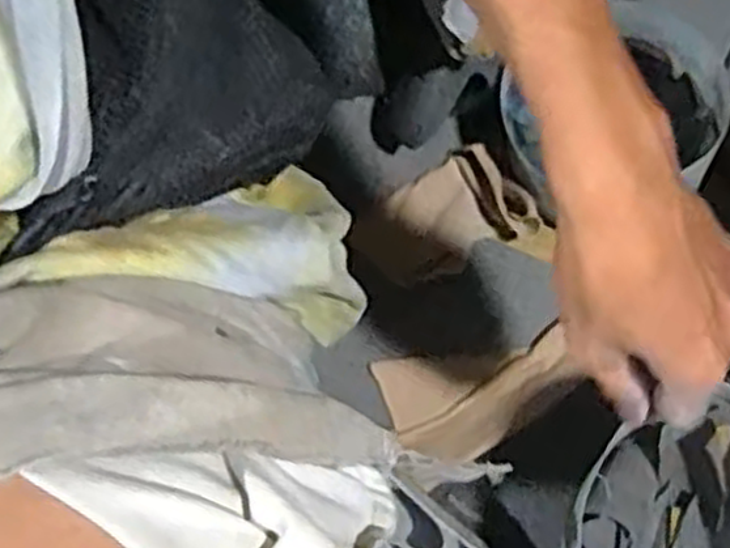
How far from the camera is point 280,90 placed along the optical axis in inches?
16.02

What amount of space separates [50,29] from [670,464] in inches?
16.66

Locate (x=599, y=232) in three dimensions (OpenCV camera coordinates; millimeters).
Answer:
(88, -15, 338)

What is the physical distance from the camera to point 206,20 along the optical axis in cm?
36.6

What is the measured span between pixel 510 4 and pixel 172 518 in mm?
204

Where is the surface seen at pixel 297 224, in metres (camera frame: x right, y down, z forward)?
(-0.024, -0.018, 0.373)

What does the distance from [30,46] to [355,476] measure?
18.2 cm

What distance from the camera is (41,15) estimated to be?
237mm

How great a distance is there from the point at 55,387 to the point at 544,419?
1.407ft

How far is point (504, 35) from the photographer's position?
13.28 inches

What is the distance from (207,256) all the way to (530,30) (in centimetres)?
14.1

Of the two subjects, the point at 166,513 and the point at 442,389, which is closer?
the point at 166,513

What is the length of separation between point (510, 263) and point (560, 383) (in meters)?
0.104

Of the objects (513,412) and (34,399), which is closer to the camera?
(34,399)

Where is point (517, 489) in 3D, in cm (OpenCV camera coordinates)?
(11.1, 15.7, 65.1)

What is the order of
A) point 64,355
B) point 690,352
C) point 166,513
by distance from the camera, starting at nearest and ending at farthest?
point 166,513, point 64,355, point 690,352

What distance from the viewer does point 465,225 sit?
0.730 m

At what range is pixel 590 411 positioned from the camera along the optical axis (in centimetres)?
65.4

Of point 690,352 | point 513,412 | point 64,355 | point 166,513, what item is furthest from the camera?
point 513,412

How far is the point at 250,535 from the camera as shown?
291mm

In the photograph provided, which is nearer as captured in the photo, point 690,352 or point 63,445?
point 63,445

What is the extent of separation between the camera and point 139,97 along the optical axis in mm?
342

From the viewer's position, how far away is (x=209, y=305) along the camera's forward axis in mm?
361
